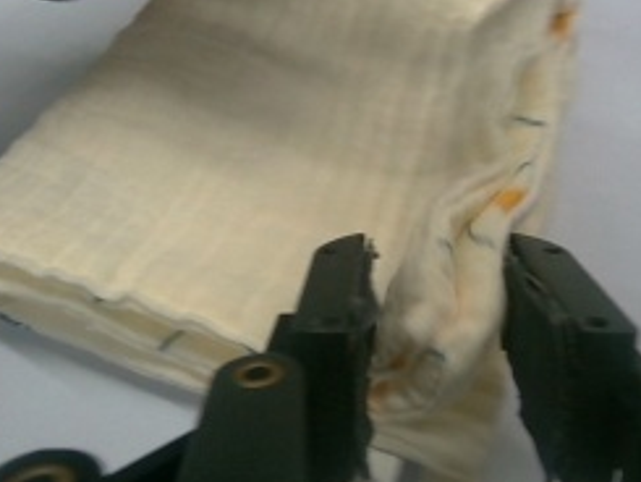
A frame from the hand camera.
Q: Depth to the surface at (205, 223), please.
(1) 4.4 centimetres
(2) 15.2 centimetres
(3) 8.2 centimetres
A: 2
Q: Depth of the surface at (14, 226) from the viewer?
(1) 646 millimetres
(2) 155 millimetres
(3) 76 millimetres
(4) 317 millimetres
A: 2
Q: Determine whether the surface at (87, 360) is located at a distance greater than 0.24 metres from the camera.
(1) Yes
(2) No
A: 2
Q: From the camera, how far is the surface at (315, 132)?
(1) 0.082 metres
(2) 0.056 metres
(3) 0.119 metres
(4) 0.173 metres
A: 4
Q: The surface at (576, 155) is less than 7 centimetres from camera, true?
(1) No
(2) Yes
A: 1
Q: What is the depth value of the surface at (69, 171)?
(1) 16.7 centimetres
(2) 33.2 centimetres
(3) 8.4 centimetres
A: 1
